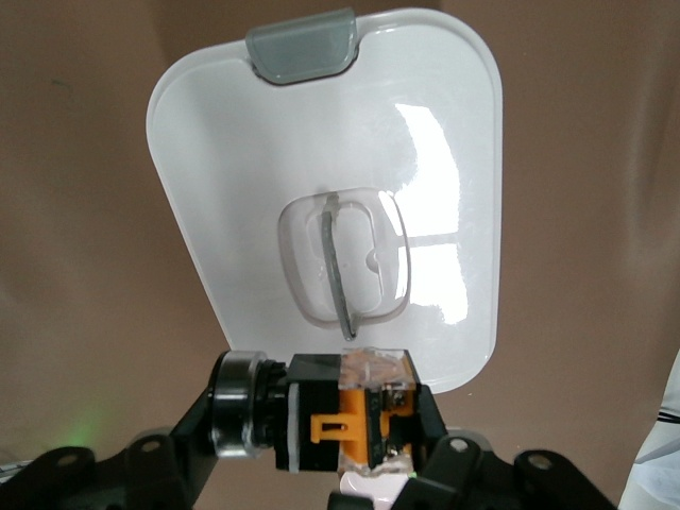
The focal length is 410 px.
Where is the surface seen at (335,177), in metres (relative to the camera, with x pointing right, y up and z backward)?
(-0.006, 0.056, -0.284)

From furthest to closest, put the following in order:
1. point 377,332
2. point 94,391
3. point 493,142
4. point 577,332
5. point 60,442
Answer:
1. point 60,442
2. point 94,391
3. point 577,332
4. point 377,332
5. point 493,142

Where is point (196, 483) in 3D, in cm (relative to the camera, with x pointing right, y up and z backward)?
(-4.5, -6.8, -12.4)

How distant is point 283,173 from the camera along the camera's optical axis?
0.926ft

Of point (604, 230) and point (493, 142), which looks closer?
point (493, 142)

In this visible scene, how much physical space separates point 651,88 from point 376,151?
31.4 centimetres

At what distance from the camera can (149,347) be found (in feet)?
1.867

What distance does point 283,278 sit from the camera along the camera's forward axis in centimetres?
33.1

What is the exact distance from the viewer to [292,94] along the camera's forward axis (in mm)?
253

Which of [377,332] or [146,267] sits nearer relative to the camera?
[377,332]

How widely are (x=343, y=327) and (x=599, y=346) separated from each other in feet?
1.459

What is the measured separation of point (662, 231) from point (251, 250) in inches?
18.38

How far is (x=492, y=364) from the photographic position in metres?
0.588

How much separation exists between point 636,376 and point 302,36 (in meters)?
0.654

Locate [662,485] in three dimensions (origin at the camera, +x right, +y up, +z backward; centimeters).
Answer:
(58.0, -41.0, -74.5)

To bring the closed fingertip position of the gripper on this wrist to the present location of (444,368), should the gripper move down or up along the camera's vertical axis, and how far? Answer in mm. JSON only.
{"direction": "down", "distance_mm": 38}

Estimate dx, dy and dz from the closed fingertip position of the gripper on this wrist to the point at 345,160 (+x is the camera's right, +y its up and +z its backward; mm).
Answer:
(12, 129, -113)

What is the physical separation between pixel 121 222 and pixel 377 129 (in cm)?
34.6

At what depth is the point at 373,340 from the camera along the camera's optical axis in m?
0.363

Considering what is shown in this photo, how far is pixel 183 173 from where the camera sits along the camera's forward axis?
0.285 m

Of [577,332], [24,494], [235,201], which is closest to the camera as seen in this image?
[24,494]

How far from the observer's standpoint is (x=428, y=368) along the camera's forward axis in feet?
1.246

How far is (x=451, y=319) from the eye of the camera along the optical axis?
349mm

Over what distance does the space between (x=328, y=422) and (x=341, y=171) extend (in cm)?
19.2

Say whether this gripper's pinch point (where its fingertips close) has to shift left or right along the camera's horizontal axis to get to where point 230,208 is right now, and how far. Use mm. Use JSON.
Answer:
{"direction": "left", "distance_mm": 72}

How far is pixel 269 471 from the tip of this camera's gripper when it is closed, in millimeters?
649

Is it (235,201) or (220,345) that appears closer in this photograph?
(235,201)
